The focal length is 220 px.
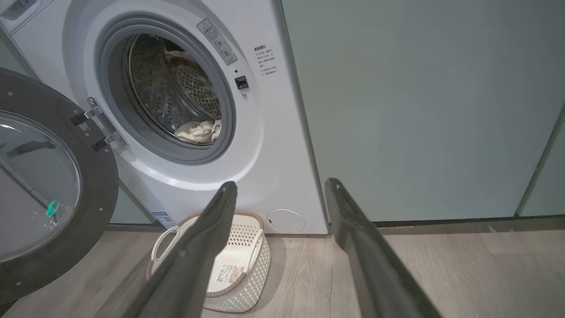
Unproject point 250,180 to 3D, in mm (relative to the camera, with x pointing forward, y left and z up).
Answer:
(541, 75, -54)

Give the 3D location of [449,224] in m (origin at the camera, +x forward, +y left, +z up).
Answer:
(0.512, -0.413, -0.159)

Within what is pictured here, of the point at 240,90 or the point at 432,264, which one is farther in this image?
the point at 432,264

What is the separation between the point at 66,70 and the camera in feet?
1.509

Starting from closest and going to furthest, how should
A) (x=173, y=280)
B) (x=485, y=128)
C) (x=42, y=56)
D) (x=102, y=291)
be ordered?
(x=173, y=280)
(x=485, y=128)
(x=42, y=56)
(x=102, y=291)

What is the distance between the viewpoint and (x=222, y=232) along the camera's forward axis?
8.2 centimetres

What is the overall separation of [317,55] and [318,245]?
1.653 ft

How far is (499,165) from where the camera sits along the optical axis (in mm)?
392

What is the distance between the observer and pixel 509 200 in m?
0.434

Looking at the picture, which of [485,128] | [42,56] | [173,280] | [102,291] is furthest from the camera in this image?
[102,291]

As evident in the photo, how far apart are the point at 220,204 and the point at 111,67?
554mm

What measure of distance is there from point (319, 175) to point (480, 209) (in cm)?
36.5

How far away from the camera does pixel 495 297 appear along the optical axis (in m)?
0.415

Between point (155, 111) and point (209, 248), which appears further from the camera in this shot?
point (155, 111)

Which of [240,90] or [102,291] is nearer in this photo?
[240,90]

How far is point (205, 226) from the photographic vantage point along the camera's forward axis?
7.7cm

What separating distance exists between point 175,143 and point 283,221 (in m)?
0.376

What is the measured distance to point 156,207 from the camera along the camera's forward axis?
0.711m

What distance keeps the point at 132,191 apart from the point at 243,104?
0.514m

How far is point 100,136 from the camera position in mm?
527

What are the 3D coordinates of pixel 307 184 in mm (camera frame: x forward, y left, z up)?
(513, -65, -62)

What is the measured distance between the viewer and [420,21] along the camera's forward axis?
291mm

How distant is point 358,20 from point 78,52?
560 millimetres
